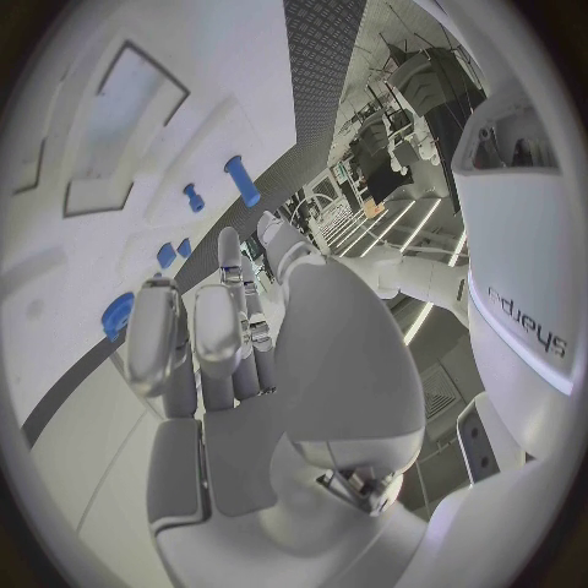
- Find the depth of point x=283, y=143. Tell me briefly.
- Looks like 18.0 cm.
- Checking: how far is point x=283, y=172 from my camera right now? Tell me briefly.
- 29.2 cm or so.
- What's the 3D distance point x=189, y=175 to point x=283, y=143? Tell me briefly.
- Best guess: 12.9 cm.
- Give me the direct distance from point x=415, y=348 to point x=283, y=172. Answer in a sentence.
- It's about 319.2 cm.
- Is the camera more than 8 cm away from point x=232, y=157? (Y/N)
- Y.
